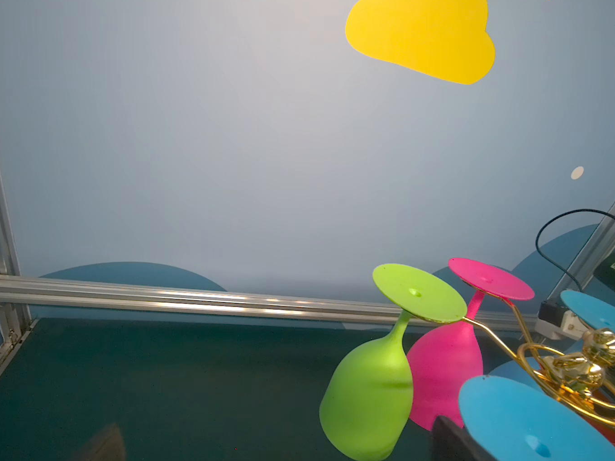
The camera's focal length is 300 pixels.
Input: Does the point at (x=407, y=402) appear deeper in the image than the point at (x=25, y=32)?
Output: No.
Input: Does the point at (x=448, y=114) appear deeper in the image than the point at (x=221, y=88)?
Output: Yes.
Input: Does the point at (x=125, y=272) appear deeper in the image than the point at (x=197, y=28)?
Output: Yes.
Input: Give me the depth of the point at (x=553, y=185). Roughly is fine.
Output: 68 centimetres from the camera.
